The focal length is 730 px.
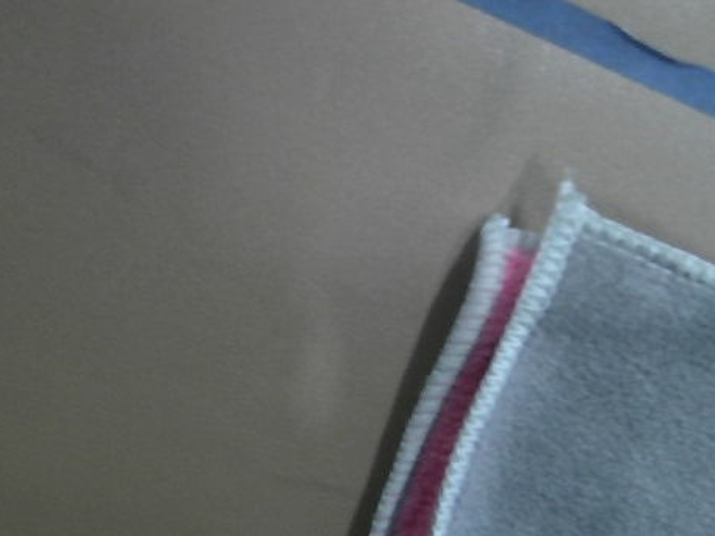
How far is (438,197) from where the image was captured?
0.575ft

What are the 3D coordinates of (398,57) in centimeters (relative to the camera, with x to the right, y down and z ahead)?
(1.0, -4.9, 17.2)

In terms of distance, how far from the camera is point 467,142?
17.6 centimetres

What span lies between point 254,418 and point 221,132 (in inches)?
2.57

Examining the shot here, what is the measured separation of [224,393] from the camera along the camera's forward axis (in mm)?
166

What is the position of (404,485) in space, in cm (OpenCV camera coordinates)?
(1.1, 5.1, 17.0)

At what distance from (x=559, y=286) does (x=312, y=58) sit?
3.11 inches

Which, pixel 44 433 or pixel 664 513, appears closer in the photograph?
pixel 44 433

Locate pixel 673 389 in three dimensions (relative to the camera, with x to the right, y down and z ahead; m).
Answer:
(0.079, 0.030, 0.179)

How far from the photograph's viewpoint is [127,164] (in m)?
0.16

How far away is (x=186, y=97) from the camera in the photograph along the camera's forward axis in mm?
161

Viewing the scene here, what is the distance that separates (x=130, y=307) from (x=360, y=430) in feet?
0.20

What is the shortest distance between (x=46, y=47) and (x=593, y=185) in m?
0.13

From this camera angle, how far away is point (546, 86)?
0.18 m

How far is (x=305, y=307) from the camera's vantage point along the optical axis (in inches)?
6.66

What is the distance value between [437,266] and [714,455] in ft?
0.28

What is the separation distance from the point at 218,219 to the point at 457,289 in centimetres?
5.9

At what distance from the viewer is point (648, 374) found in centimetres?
17.8

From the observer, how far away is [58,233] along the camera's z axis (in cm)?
15.7
